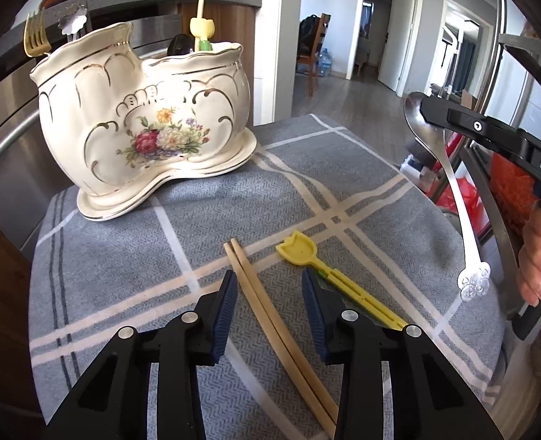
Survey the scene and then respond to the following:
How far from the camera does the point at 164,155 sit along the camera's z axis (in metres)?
0.15

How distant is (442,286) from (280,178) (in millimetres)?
170

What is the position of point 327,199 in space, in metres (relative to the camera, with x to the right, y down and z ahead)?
(0.048, -0.018, 0.182)

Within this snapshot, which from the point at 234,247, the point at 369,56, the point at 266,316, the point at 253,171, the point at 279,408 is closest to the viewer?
the point at 279,408

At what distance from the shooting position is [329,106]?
1.69 metres

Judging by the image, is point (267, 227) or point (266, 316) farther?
point (267, 227)

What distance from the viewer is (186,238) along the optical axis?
15.4cm

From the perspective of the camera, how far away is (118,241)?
0.479 feet

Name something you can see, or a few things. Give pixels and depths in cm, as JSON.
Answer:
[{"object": "yellow plastic utensil", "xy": [327, 274], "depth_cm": 13.7}, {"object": "silver metal spoon", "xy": [454, 185], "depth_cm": 10.0}, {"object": "grey checked cloth-covered desk", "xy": [128, 288], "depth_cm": 12.5}, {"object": "cream floral ceramic utensil holder", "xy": [142, 128], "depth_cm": 12.0}]

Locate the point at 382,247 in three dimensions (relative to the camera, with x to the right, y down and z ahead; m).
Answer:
(0.089, 0.022, 0.158)

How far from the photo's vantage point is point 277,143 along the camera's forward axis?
24.3 centimetres

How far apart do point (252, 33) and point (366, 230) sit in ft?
3.07

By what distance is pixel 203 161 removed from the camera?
0.555 feet

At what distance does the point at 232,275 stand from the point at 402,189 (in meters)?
0.20

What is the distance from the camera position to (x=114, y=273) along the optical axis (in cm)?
13.0

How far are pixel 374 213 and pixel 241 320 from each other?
14.1 centimetres

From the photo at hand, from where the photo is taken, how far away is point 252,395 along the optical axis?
9.0 centimetres

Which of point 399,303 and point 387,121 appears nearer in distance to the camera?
point 399,303
